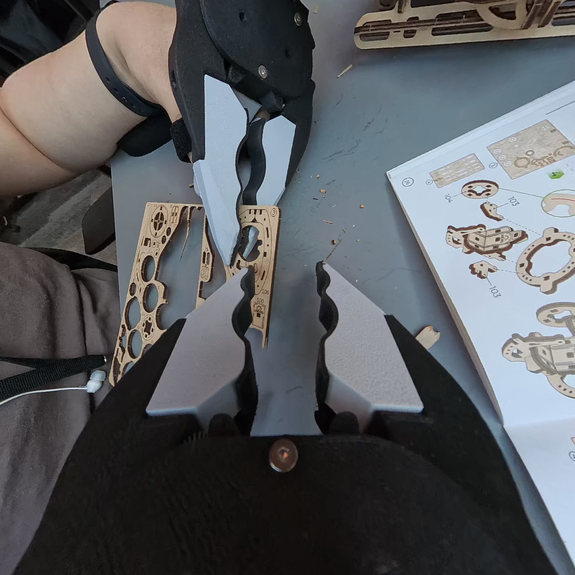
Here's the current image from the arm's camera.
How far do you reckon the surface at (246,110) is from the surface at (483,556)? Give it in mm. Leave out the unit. 185
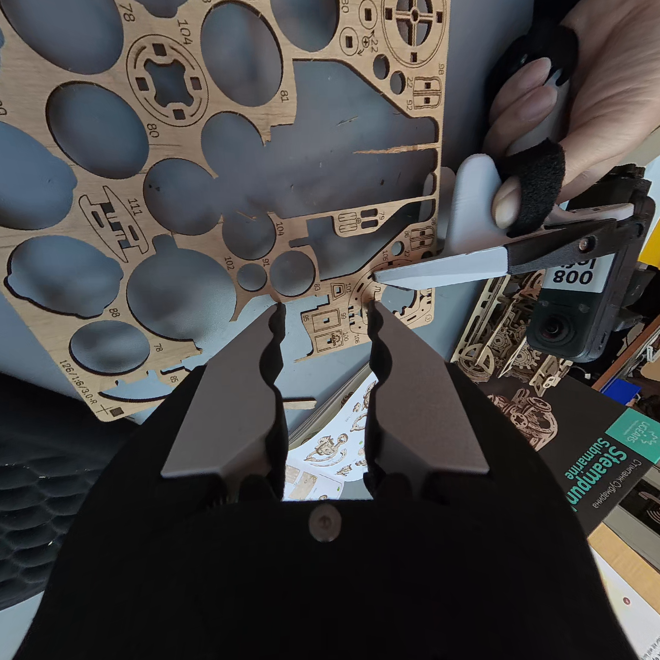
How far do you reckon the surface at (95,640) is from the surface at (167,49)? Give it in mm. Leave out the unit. 141
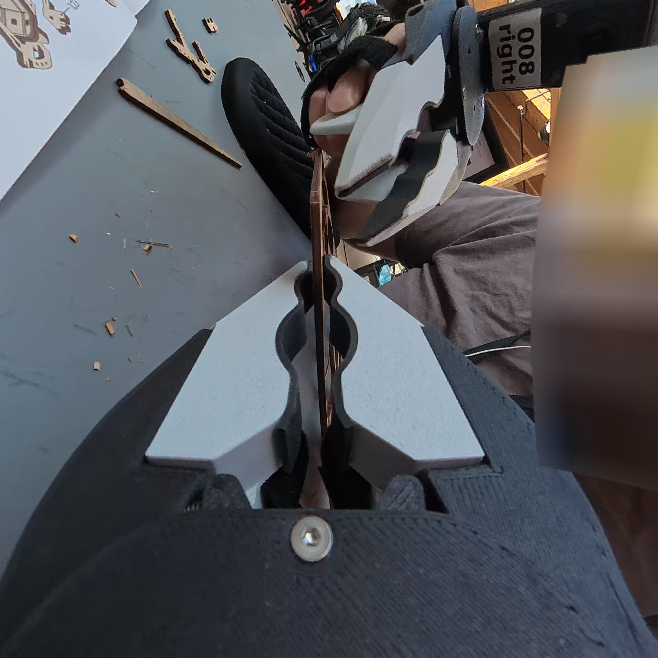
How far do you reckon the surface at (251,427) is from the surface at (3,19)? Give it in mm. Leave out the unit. 142
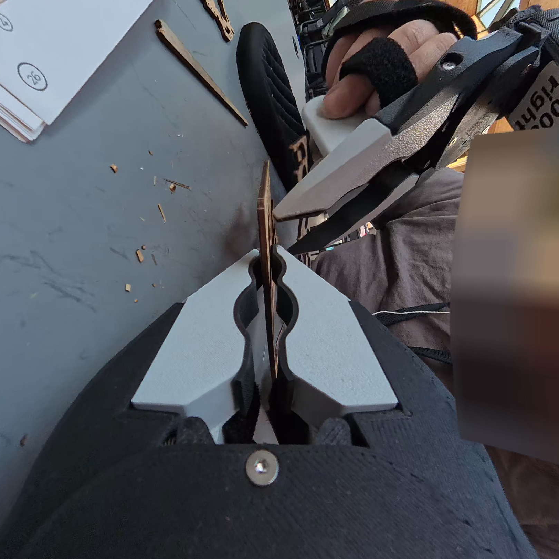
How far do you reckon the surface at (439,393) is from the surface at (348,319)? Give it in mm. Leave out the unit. 30
